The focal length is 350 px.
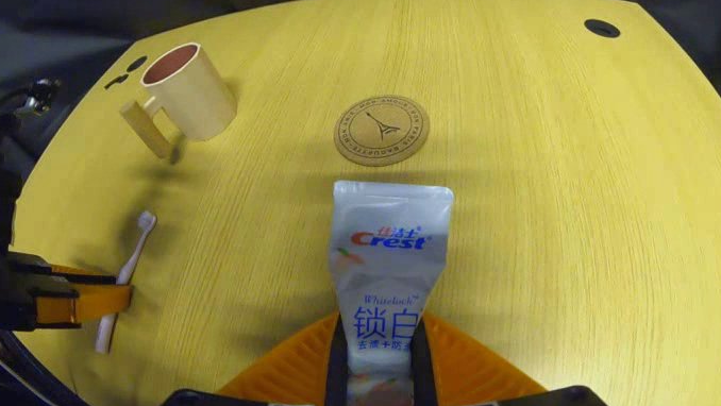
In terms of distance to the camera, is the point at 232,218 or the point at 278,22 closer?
the point at 232,218

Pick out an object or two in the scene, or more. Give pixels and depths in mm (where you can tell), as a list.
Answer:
- cup (185,92): 295 mm
- toothpaste (387,278)
- coaster (383,130): 305 mm

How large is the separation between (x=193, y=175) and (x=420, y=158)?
0.761 feet

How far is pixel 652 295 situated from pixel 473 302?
0.142 m

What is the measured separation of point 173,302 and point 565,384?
306 mm

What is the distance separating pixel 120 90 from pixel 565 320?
2.466 ft

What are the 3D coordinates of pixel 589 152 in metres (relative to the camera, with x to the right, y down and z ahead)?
(0.199, -0.045, 0.247)

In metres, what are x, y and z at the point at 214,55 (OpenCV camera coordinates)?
(-0.243, -0.265, 0.473)

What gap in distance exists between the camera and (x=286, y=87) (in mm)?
375

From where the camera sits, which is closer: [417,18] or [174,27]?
[417,18]

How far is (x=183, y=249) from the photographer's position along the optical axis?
282 mm

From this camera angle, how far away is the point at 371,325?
4.82 inches

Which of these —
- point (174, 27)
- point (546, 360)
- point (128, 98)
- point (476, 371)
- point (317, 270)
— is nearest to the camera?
point (476, 371)

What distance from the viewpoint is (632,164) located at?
0.757 ft

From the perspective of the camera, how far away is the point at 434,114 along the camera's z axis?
1.004 ft

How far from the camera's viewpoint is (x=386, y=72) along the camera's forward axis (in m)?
0.352

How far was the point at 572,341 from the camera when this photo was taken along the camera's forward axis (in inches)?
7.01

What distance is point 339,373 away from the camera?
10.1 centimetres
